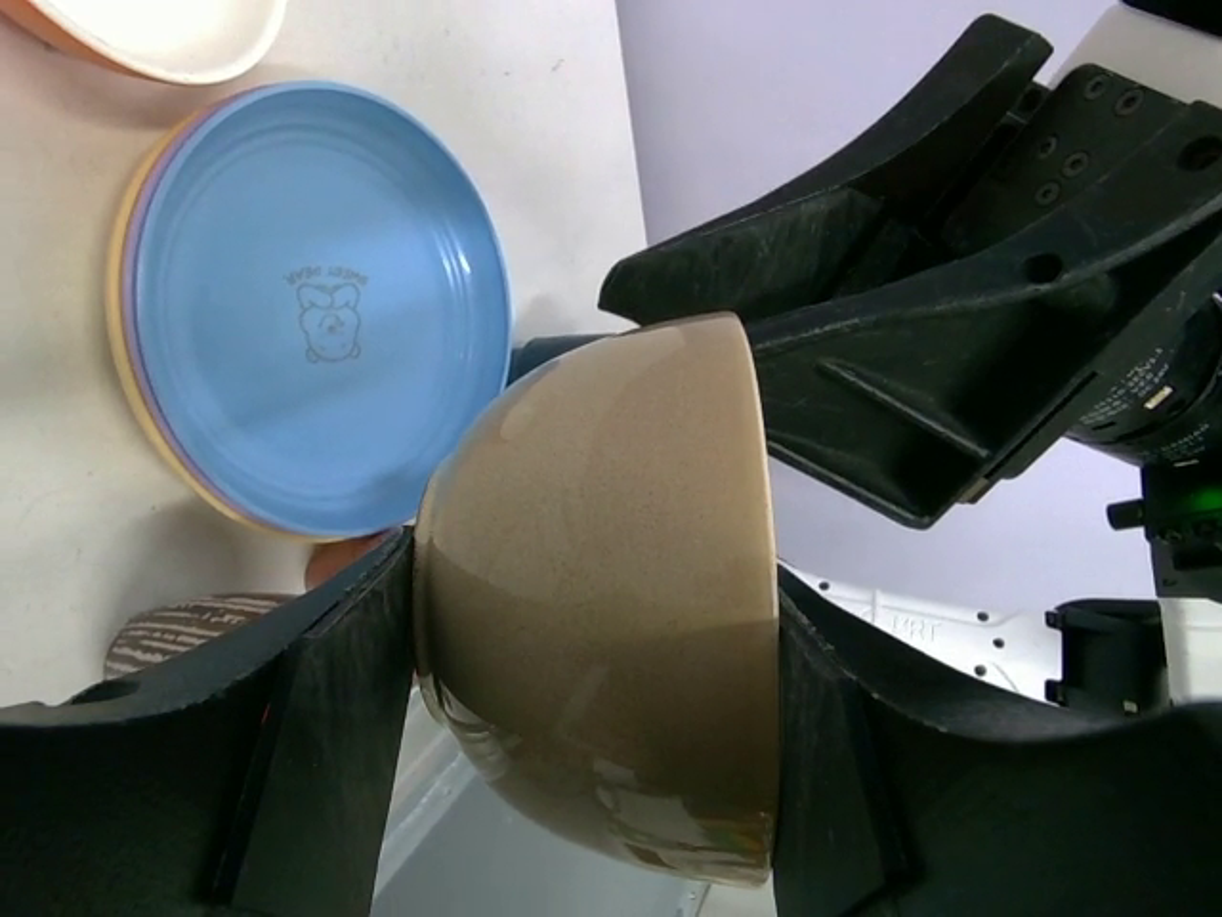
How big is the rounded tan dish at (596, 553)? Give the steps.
Real span ~ 8.5 cm
Opposite edges: (591, 344), (600, 849)
Span in the image = sqrt((600 - 591)**2 + (849 - 344)**2) = 505 px
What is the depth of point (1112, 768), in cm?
4.2
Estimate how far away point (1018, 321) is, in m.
0.16
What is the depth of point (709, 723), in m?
0.10
